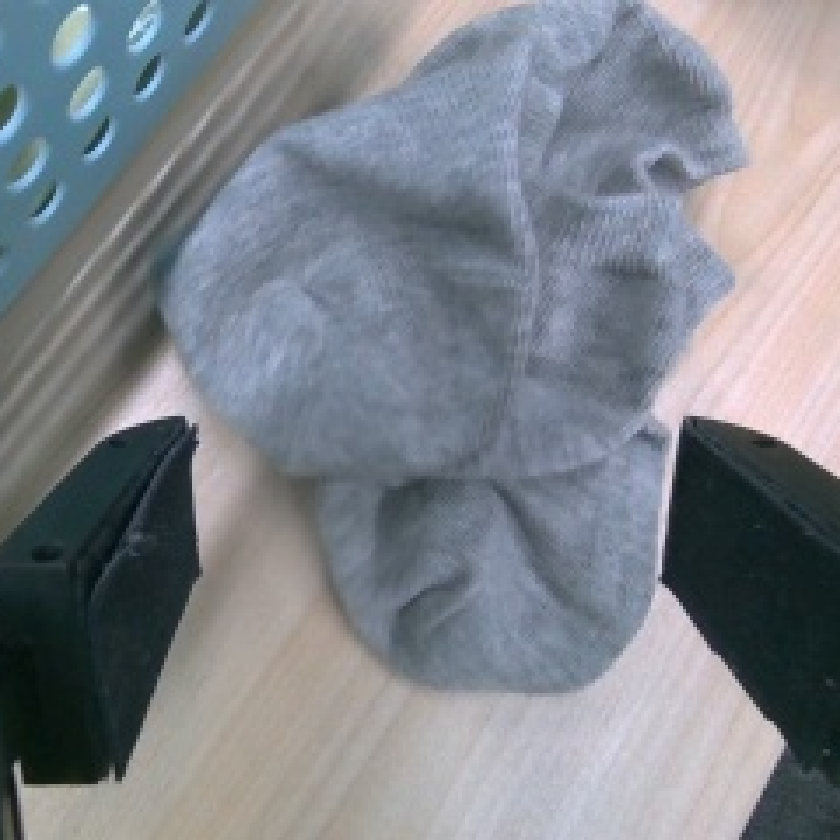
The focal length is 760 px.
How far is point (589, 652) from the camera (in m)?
0.15
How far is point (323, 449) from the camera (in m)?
0.14
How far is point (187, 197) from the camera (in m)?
0.16
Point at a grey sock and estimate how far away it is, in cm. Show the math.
Location: (446, 281)
Edge pixels: (373, 98), (652, 530)
Size in the image = √((652 - 373)² + (530 - 98)²) = 514 px
True size ≈ 10.1 cm
Distance = focal length · true size / size in the image = 760 · 10.1 / 514 = 14.9 cm
